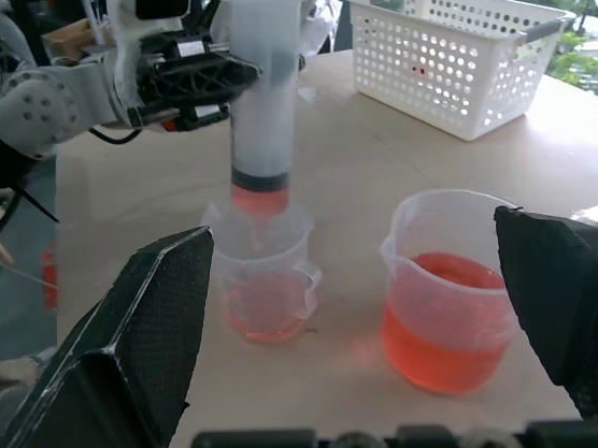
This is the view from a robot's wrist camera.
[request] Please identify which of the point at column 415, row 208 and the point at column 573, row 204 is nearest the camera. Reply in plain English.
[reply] Should be the point at column 415, row 208.
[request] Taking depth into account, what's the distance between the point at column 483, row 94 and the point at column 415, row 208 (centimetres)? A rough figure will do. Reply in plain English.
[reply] Looks like 28 cm.
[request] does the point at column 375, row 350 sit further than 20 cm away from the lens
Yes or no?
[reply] Yes.
